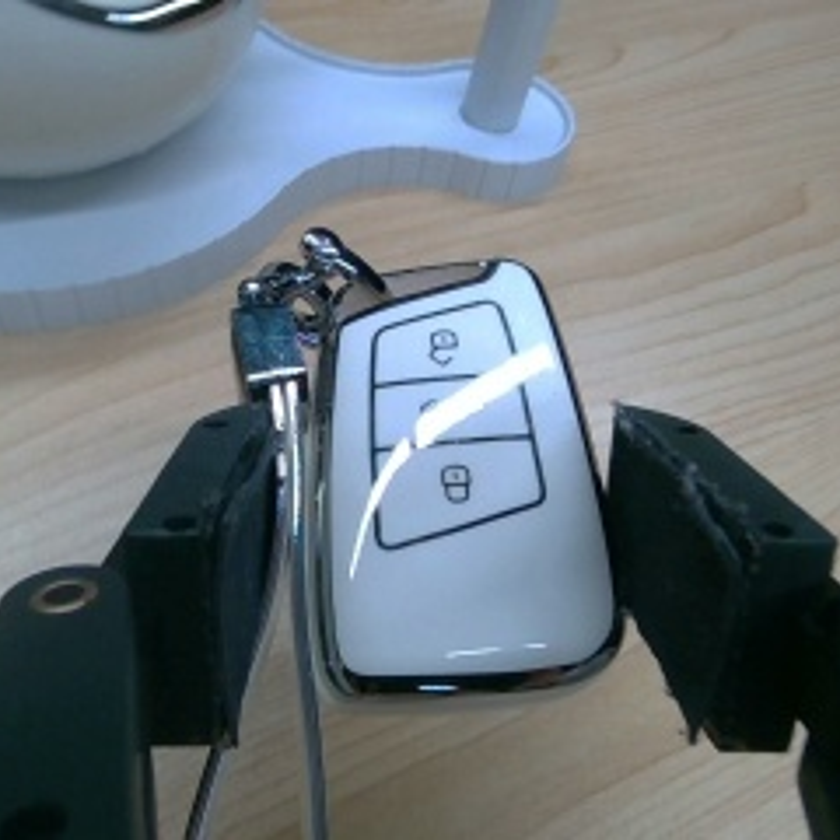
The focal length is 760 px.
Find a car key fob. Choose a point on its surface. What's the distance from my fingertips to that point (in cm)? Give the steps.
Where the fingertips would meet: at (432, 471), depth ≈ 11.4 cm
Car key fob: at (463, 586), depth ≈ 8.9 cm
Forward = object depth - fingertip depth = 8.9 - 11.4 = -2.5 cm
Right of the fingertips ≈ 0.2 cm
Down from the fingertips ≈ 1.2 cm
Straight-line distance = sqrt(forward^2 + right^2 + down^2) = sqrt((-2.5)^2 + 0.2^2 + 1.2^2) = 2.8 cm
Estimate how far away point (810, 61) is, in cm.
33.3
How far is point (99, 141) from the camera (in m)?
0.182
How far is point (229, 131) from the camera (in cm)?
23.7
